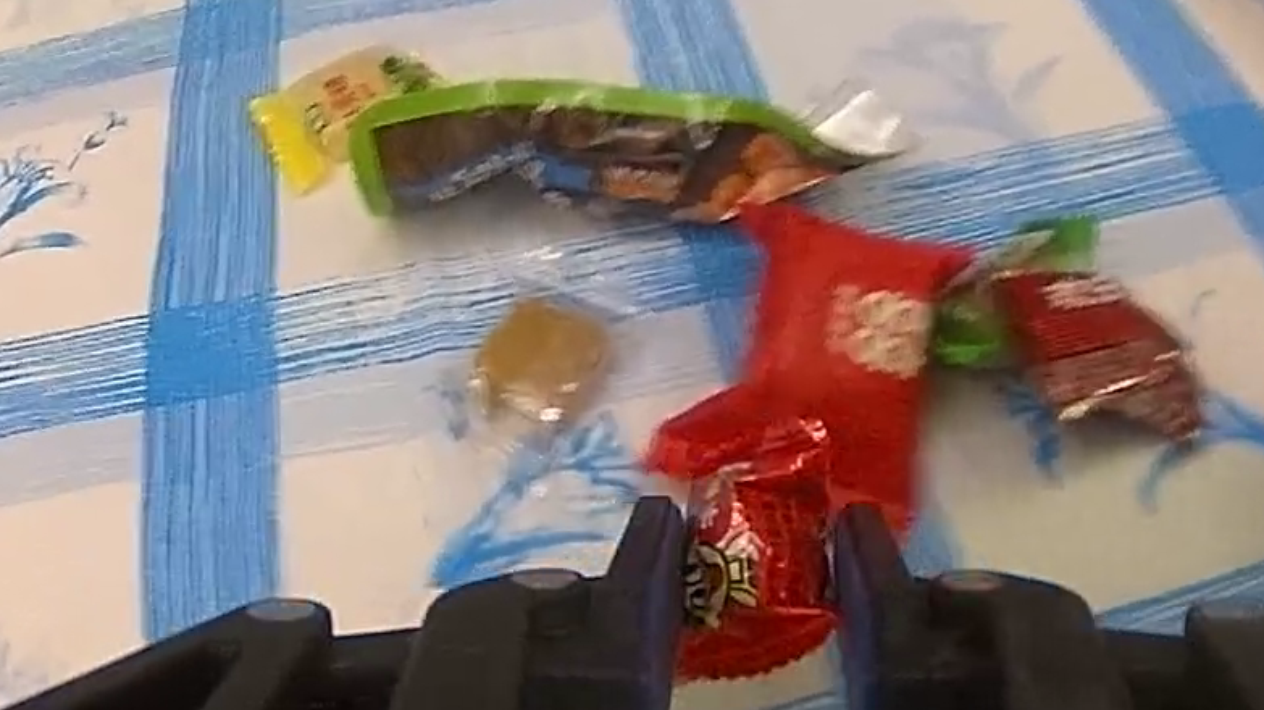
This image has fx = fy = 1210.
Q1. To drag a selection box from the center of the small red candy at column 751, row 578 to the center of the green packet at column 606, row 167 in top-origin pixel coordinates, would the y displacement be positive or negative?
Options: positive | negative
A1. negative

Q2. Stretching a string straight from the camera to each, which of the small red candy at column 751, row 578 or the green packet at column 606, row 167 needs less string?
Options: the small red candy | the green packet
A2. the small red candy

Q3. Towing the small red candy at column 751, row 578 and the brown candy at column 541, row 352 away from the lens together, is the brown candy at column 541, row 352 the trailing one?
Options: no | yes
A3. no

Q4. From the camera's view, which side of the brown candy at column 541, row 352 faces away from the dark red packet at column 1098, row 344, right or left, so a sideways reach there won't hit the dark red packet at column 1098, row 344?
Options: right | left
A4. left

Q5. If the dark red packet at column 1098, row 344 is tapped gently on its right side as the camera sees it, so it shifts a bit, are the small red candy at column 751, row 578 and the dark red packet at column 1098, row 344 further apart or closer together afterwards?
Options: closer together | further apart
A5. closer together

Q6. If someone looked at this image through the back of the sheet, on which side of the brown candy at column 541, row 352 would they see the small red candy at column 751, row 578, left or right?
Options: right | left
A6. left

